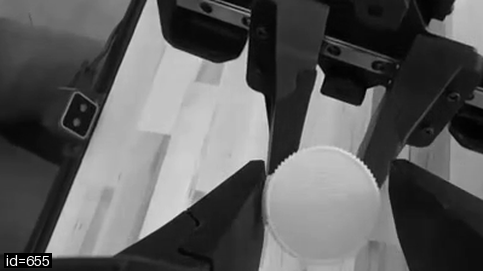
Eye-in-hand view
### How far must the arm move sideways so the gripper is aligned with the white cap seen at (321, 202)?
left by 0.2 inches

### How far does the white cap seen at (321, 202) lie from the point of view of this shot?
about 3.7 inches

